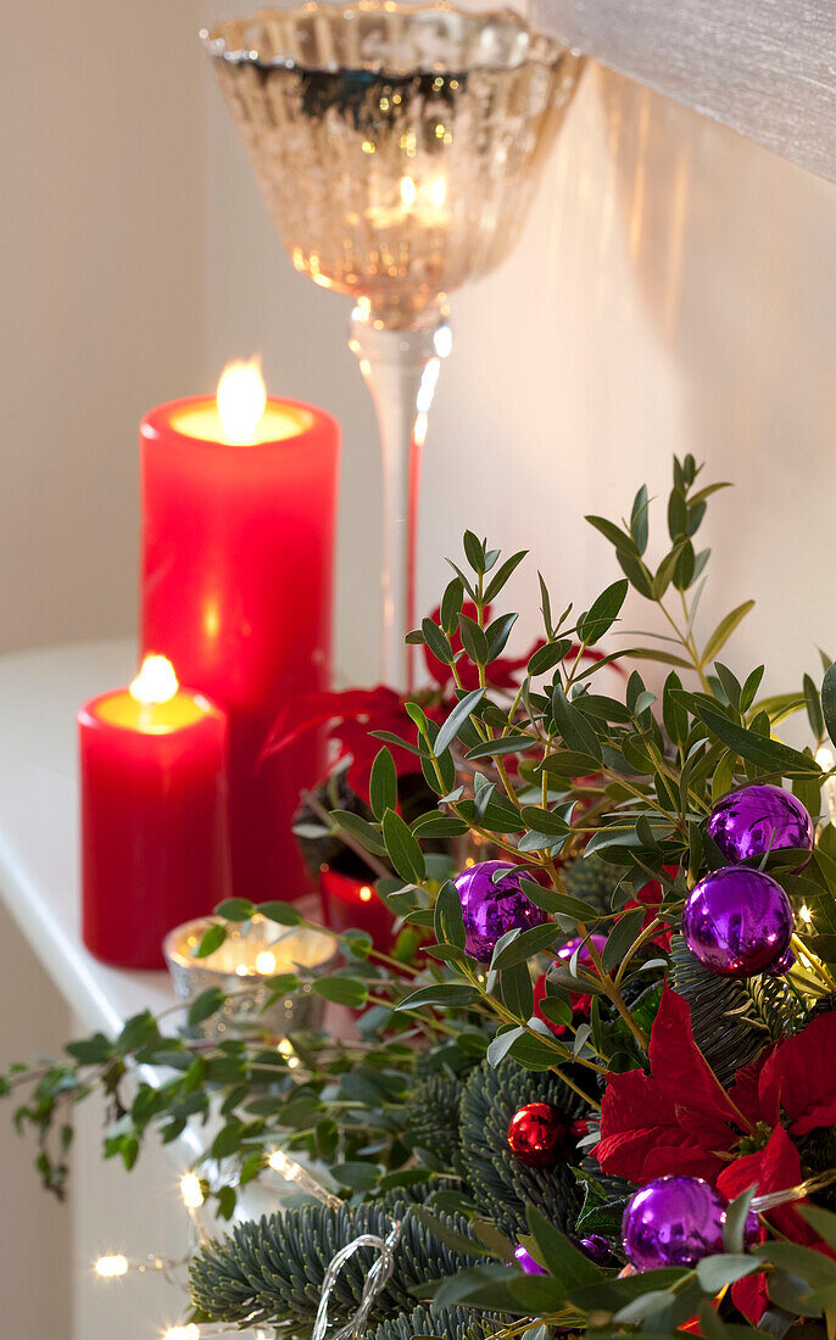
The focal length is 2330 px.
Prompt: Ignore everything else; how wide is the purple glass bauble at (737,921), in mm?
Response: Something like 35 mm.

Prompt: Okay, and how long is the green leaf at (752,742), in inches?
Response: Approximately 1.8 in.

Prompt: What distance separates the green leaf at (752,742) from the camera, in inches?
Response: 29.7 in from the camera.

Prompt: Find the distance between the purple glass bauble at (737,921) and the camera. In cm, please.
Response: 72.9 cm or so.

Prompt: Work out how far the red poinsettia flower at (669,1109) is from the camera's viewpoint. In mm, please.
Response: 764 mm from the camera.

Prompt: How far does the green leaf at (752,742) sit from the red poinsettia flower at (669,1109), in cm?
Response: Around 12.3 cm.

